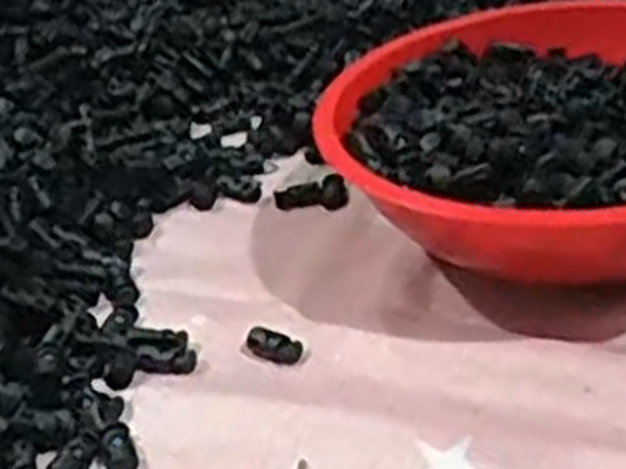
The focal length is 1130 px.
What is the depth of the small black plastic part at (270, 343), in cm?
53.6
